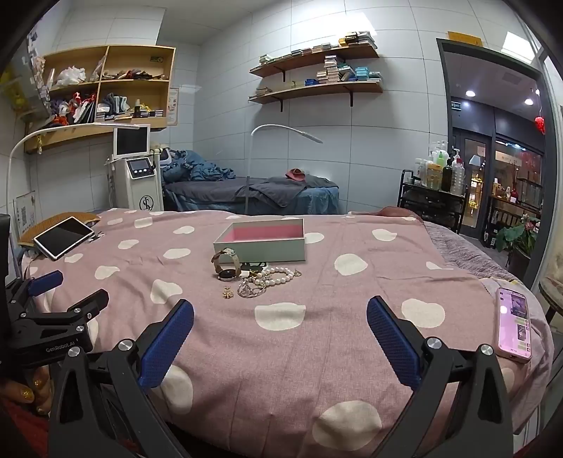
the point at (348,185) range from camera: 156.4 cm.
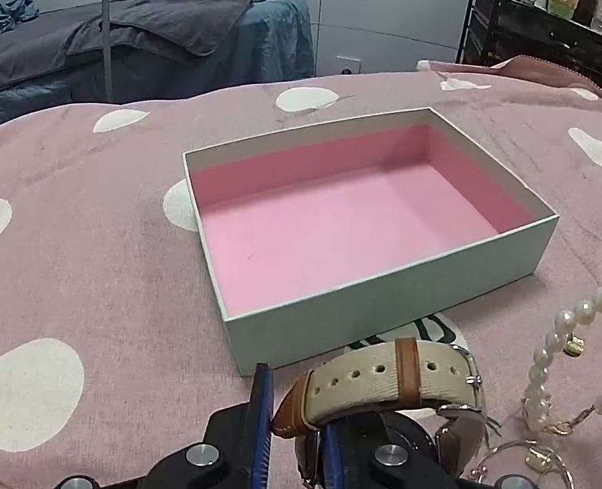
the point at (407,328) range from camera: 21.6 cm.
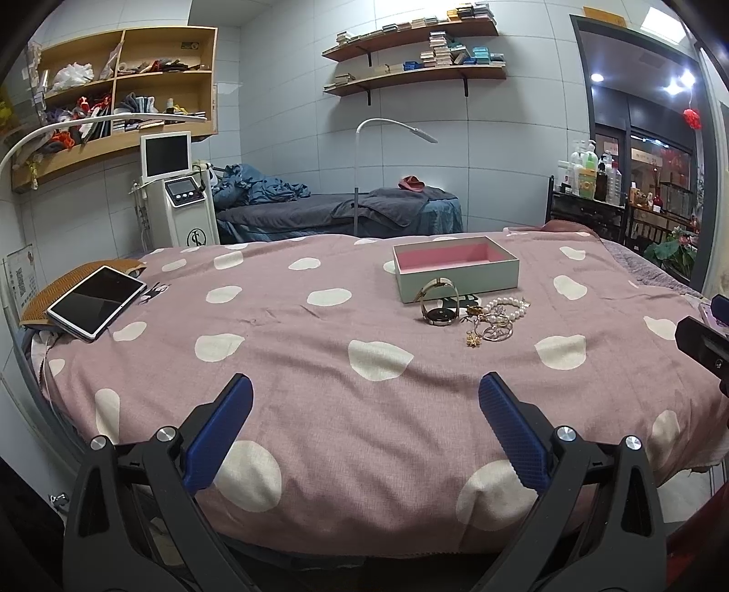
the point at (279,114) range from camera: 206.1 cm.
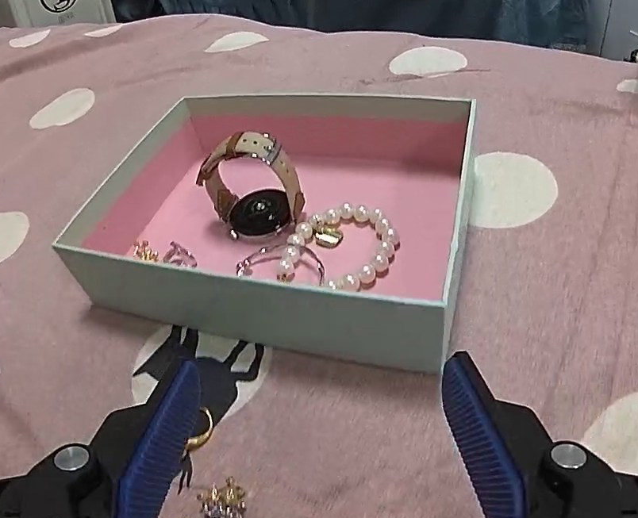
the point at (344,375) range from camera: 20.6 cm.
